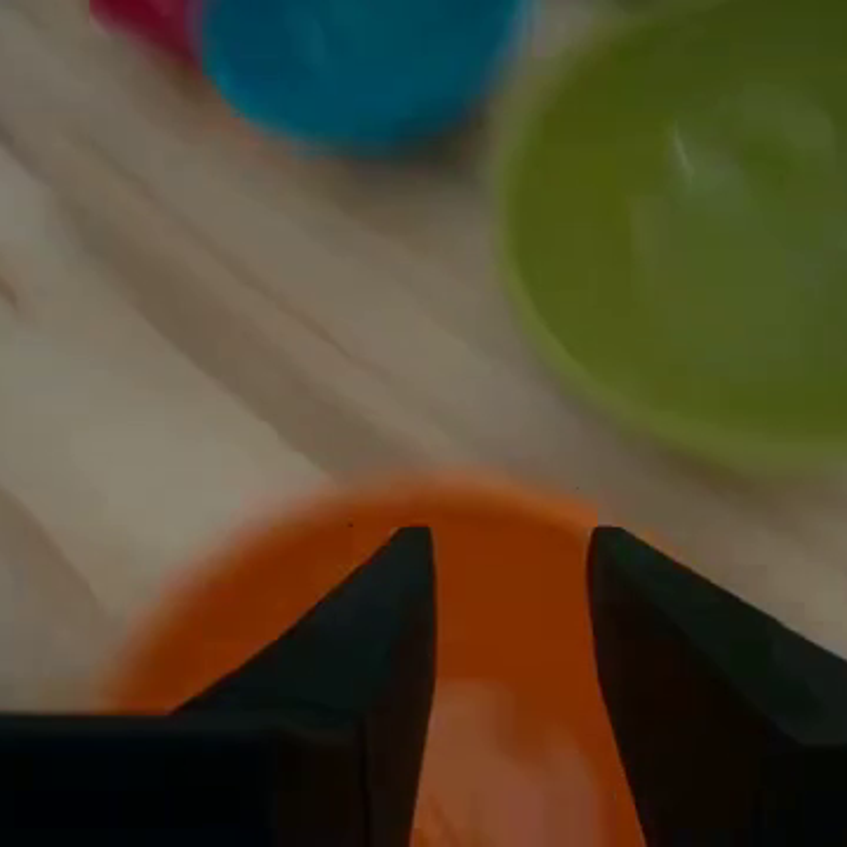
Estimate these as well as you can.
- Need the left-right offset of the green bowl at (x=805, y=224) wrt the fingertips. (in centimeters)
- Right 13.0 centimeters.
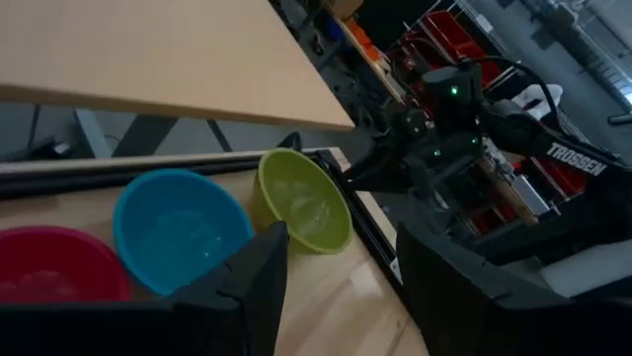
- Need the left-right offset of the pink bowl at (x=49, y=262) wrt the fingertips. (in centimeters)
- Left 22.9 centimeters.
